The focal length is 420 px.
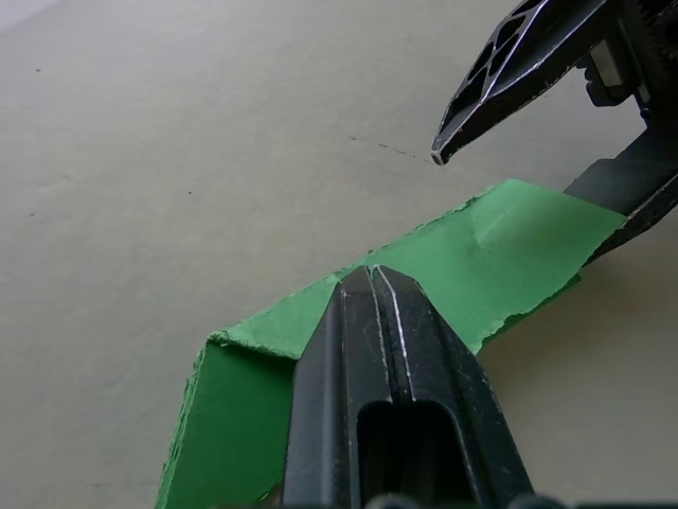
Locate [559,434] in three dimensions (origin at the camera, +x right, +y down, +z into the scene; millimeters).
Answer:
(55, 46, 104)

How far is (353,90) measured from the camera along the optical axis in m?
0.17

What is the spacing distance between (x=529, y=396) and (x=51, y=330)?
12.4cm

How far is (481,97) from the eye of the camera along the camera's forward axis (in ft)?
0.36

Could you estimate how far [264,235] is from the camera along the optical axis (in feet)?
0.42

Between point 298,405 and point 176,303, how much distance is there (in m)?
0.07

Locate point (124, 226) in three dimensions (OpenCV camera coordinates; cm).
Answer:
(-6.4, -0.8, 12.4)

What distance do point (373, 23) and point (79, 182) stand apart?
0.471 ft

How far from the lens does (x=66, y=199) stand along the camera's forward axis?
12.6cm

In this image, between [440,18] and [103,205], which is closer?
[103,205]

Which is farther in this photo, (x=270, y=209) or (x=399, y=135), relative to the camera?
(x=399, y=135)

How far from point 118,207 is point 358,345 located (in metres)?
0.10

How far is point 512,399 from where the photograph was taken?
10.8 centimetres

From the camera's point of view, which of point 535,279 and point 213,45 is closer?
point 535,279

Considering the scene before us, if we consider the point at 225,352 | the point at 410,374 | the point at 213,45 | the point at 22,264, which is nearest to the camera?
the point at 410,374

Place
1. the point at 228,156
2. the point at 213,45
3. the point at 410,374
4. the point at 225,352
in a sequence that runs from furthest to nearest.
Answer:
the point at 213,45
the point at 228,156
the point at 225,352
the point at 410,374

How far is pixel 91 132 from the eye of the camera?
0.466 ft

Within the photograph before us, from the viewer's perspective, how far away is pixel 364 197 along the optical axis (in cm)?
14.2

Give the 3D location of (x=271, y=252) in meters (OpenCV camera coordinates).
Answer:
(-0.020, 0.000, 0.126)

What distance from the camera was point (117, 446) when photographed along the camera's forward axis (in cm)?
9.3

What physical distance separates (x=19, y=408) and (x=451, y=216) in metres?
0.12

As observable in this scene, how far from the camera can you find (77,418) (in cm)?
9.4

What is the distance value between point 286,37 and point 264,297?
0.411ft
